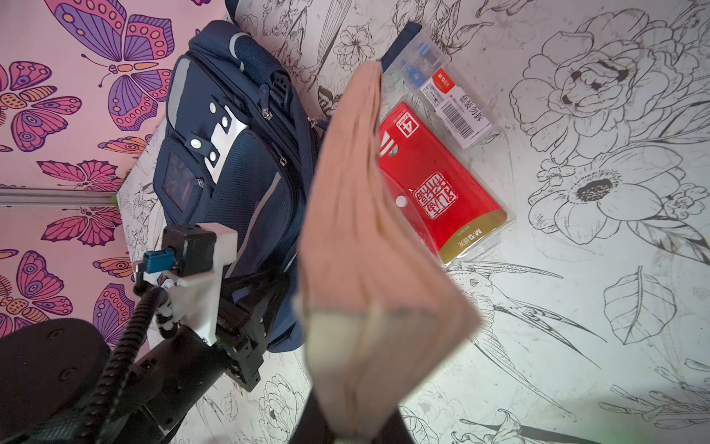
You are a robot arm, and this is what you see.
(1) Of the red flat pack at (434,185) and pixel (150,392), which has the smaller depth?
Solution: pixel (150,392)
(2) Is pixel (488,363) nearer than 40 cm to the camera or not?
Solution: Yes
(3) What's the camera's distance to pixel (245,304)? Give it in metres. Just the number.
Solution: 0.239
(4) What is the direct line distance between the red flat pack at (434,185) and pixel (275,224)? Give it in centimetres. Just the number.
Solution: 18.6
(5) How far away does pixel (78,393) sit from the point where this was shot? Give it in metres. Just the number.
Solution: 0.126
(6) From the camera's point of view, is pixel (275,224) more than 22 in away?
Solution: No
